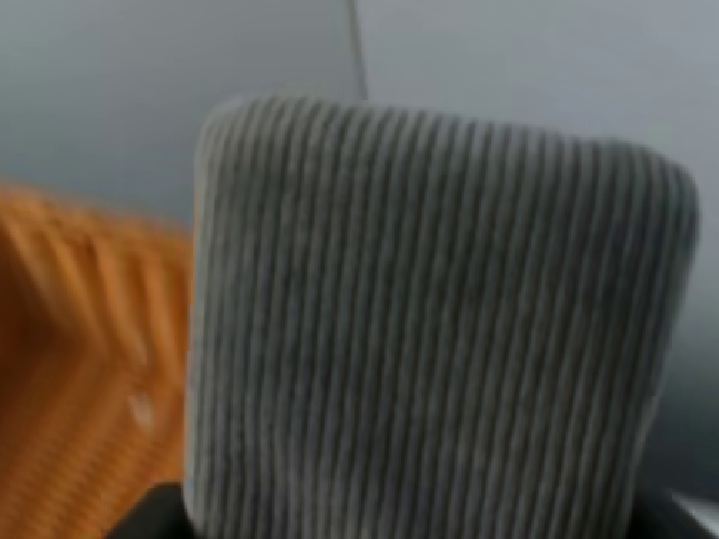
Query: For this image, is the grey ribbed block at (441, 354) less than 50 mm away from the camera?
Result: no
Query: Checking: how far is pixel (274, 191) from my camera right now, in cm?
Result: about 8.6 cm
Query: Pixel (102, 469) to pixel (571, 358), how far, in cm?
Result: about 41.3 cm
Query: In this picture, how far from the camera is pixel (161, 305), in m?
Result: about 0.456 m
